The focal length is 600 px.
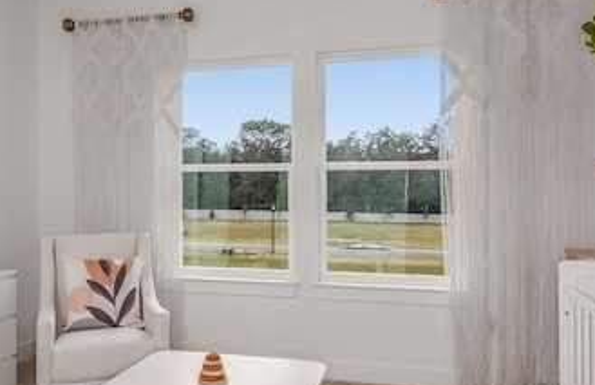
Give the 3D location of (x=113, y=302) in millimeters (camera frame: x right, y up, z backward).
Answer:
(-988, -587, -3150)

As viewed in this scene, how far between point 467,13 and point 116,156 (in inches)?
92.1

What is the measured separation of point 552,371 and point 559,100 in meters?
1.46

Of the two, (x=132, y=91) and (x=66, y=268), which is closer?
(x=66, y=268)

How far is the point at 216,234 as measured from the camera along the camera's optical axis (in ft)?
13.1

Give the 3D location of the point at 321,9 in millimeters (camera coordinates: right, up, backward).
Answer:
(137, 1127, -3705)

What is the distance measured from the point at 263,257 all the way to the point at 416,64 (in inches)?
60.8

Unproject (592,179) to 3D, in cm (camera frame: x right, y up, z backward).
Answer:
(155, 7, -334)

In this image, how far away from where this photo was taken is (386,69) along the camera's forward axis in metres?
3.74

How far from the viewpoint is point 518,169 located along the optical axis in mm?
3400

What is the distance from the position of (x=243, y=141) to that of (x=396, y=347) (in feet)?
5.24

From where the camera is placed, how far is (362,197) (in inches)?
149

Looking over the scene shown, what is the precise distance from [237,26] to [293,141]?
0.83m

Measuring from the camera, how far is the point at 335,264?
3824mm

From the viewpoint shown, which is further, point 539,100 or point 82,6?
point 82,6

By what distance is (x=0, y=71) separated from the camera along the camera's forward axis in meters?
3.77

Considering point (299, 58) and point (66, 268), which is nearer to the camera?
point (66, 268)

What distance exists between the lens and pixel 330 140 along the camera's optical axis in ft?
12.5

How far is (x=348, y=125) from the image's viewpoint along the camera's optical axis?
3.80 metres

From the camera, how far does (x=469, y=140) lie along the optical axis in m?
3.46

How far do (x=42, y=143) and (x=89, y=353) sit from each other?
6.29 feet
